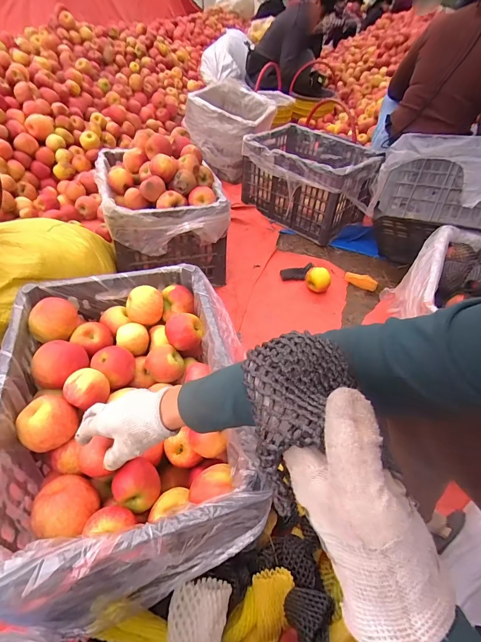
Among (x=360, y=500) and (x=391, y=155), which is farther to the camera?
(x=391, y=155)

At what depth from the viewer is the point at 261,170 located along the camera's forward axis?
1.40 meters

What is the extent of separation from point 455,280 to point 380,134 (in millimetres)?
926

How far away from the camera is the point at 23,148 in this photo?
138.1cm

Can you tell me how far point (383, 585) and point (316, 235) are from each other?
1394 mm

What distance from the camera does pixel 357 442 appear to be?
15.2 centimetres

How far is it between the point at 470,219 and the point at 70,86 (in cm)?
194.9

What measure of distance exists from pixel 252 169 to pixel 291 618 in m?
1.44

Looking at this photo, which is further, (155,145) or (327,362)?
(155,145)

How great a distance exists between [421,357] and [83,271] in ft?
2.40

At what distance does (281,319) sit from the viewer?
3.406 ft

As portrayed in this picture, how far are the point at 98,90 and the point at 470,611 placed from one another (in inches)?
98.75

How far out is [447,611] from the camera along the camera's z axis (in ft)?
0.50

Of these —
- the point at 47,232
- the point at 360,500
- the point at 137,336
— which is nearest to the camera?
the point at 360,500

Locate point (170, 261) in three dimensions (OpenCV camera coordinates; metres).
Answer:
(-0.220, -0.186, 1.040)

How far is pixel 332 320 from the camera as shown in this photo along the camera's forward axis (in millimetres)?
1079

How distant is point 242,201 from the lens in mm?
1612

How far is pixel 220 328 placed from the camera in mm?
597

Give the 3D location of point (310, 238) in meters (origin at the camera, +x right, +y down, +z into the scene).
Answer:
(0.299, -0.351, 1.428)

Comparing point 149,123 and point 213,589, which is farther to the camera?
point 149,123

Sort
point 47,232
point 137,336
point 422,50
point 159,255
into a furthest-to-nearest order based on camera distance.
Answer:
1. point 422,50
2. point 159,255
3. point 47,232
4. point 137,336

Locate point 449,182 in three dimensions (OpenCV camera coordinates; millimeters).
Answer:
(631, -415, 1005)

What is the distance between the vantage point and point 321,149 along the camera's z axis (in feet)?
5.05
